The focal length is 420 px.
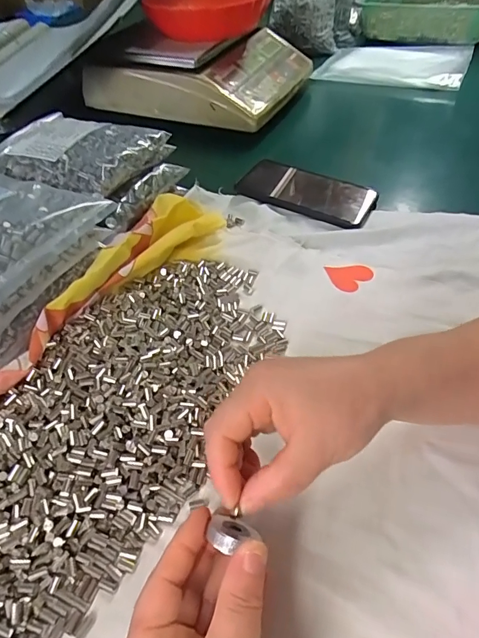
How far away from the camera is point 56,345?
369 mm

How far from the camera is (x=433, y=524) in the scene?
0.27 m

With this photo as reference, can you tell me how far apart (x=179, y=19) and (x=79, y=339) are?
20.97 inches

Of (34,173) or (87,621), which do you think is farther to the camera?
(34,173)

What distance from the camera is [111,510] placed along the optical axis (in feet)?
0.92

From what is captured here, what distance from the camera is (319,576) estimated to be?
0.839 feet

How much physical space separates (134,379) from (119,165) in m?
0.23

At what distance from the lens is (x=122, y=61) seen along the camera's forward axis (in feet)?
2.10

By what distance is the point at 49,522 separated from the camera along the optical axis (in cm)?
26.9

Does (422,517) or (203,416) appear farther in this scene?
(203,416)

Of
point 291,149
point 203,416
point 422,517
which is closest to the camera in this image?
point 422,517

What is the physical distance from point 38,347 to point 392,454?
0.29 metres

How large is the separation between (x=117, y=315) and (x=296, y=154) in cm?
48.4

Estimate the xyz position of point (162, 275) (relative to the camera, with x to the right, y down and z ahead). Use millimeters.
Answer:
(-81, -46, 438)

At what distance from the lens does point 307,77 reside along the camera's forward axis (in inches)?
30.78

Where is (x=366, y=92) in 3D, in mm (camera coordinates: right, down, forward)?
(229, -410, 756)

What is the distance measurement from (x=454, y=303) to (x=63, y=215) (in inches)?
14.05

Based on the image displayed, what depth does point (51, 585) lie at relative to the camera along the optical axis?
25.6 cm

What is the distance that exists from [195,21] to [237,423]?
2.131 feet

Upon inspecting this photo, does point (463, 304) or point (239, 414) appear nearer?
point (239, 414)

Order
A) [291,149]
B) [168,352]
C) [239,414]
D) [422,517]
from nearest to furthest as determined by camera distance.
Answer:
[239,414] < [422,517] < [168,352] < [291,149]

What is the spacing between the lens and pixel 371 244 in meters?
0.46

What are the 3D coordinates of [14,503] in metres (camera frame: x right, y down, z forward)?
(-0.146, 0.119, 0.276)
